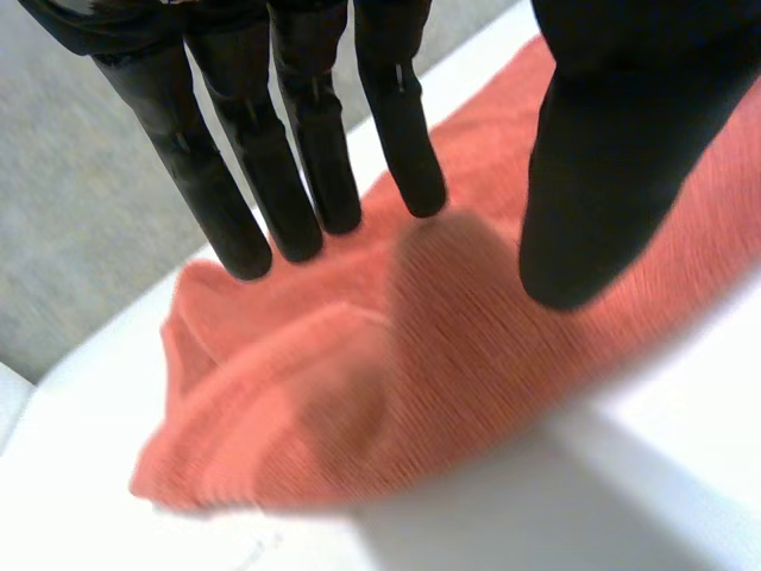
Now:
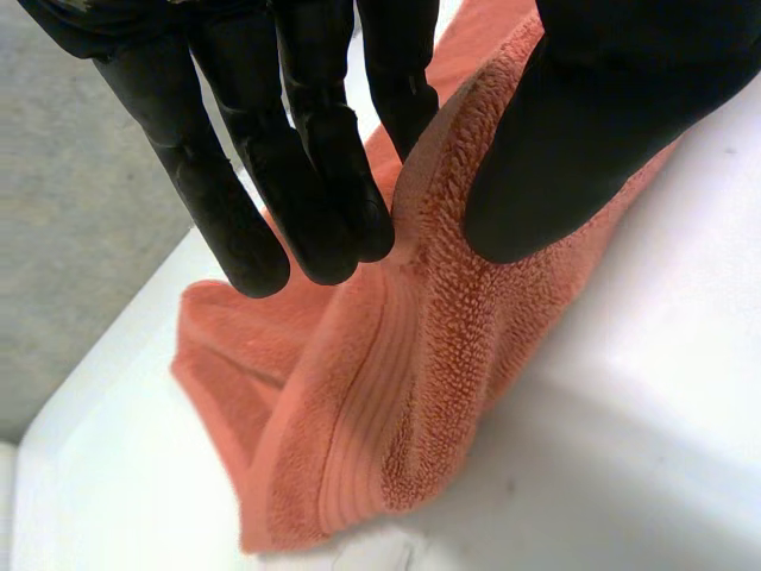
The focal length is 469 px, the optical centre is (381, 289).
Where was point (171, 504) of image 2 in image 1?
[116, 462]
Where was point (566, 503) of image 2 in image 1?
[395, 536]
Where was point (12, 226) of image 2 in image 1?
[78, 191]
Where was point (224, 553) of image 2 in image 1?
[131, 514]
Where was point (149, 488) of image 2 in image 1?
[107, 443]
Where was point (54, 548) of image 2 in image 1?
[21, 479]
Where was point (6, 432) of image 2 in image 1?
[32, 370]
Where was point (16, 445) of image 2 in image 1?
[34, 384]
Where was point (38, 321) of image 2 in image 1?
[80, 278]
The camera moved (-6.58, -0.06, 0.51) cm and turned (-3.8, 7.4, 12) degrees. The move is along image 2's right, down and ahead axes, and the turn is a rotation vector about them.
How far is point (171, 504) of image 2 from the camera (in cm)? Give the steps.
In image 1: (116, 462)
Lens distortion: small
Corrected for the turn = (116, 462) rotated by (3.8, -7.4, -12) degrees = (81, 500)
Disparity in x = 81 - 171 = -90 px
Pixels from centre = 81 - 381 = -300 px
Depth = (focal length * move right - pixels from centre * move ahead) / disparity = (469 * (-6.58) - (-300) * 0.51) / (-90) = (-3086.02 - (-153)) / (-90) = -2933.02 / (-90) = 32.6 cm
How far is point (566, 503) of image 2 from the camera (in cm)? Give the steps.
In image 1: (395, 536)
Lens distortion: small
Corrected for the turn = (395, 536) rotated by (3.8, -7.4, -12) degrees = (382, 495)
Disparity in x = 382 - 566 = -184 px
Pixels from centre = 382 - 381 = 1 px
Depth = (focal length * move right - pixels from centre * move ahead) / disparity = (469 * (-6.58) - 1 * 0.51) / (-184) = (-3086.02 - 0.51) / (-184) = -3086.53 / (-184) = 16.8 cm
